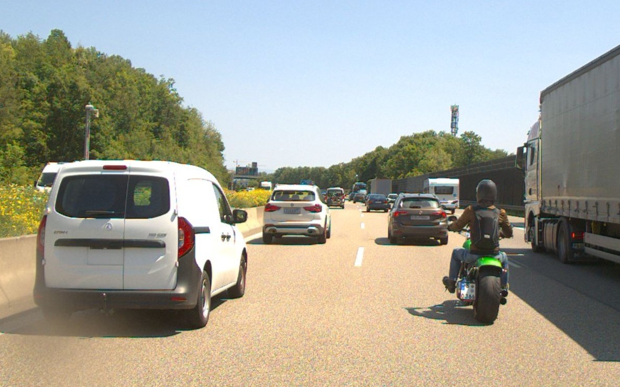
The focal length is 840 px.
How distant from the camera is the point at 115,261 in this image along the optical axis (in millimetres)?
8052

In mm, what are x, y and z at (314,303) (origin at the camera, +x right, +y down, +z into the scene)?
(66, 1442, 11557)

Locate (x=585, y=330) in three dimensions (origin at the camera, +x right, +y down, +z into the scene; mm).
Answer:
(3146, 1497, 9468)

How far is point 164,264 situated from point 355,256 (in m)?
12.3

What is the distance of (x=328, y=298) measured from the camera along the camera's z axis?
12.1m

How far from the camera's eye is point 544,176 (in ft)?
69.3

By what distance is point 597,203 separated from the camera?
52.5 feet

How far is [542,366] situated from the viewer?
24.4 feet

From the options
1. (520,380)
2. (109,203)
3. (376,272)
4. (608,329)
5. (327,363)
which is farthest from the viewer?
(376,272)

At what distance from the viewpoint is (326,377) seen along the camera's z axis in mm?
7005

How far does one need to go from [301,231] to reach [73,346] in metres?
15.1

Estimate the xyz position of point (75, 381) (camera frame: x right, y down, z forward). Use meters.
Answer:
(-1.86, 1.43, 6.75)

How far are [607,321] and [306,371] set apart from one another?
462 centimetres

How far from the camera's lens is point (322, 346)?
8.36 meters

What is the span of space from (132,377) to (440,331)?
3.73 metres

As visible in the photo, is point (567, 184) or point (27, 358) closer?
point (27, 358)

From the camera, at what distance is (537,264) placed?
18321 mm

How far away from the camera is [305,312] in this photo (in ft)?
35.1

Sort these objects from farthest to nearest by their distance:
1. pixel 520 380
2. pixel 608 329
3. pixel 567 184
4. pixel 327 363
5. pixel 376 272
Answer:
pixel 567 184 → pixel 376 272 → pixel 608 329 → pixel 327 363 → pixel 520 380

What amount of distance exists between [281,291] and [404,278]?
9.87ft

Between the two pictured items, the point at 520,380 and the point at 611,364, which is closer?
the point at 520,380

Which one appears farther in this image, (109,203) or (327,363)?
(109,203)

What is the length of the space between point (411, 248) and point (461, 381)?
16.6m
